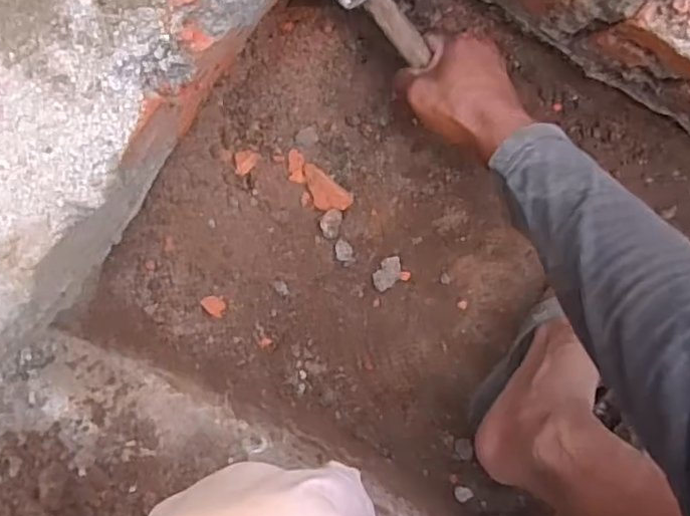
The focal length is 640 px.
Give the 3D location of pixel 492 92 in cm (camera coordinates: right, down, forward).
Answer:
(10.6, -12.0, 45.5)

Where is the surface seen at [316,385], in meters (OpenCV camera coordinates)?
(-0.029, 0.124, 0.647)

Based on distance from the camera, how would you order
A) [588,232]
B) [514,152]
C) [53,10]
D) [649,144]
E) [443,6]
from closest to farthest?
[53,10], [588,232], [514,152], [443,6], [649,144]

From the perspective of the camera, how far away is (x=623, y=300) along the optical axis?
0.356 meters

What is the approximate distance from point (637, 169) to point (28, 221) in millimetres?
539

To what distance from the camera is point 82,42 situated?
276mm

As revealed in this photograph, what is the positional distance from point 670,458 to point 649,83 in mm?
315

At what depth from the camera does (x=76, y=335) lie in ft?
1.706

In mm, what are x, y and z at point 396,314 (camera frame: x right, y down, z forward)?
(49, 54, 639)

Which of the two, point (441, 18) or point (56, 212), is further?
point (441, 18)

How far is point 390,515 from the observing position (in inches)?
22.40

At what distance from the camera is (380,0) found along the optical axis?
0.474m

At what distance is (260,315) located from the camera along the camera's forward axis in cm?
62.3

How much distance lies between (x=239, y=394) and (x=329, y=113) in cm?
27.2

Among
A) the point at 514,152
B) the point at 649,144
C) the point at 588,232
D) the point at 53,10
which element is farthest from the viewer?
the point at 649,144

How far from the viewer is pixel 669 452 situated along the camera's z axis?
323 mm

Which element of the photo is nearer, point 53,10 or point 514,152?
point 53,10

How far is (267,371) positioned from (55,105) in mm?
390

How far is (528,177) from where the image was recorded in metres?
0.421

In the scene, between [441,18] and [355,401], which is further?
[355,401]

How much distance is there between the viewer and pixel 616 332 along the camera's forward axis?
355mm

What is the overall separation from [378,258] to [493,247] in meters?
0.115

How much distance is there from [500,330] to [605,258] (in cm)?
28.7
